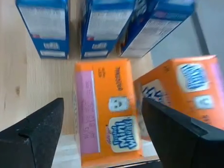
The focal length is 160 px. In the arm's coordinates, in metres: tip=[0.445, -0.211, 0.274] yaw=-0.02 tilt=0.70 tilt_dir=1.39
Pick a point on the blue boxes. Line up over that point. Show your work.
Blue boxes: pixel (97, 21)
Spot straight below the gripper: (107, 106)
Offset right in the picture ≈ -0.004 m
Offset up in the picture ≈ 0.082 m
Picture right, in the arm's axes = (cos(yaw), sin(yaw)) = (cos(-0.02), sin(-0.02)) = (1.000, -0.020)
Picture up, in the arm's axes = (-sin(yaw), cos(yaw)) = (0.020, 1.000)
Move = offset right × picture right + offset up × picture up = -0.004 × (1.000, -0.020) + 0.082 × (0.020, 1.000) = (-0.002, 0.082) m
Target = tip + move = (0.445, -0.211) + (-0.002, 0.082) = (0.443, -0.129) m
Distance to move = √((-0.002)² + 0.082²) = 0.082 m
Lined up before moving (within 0.02 m)? 0.082 ≥ 0.02, so no
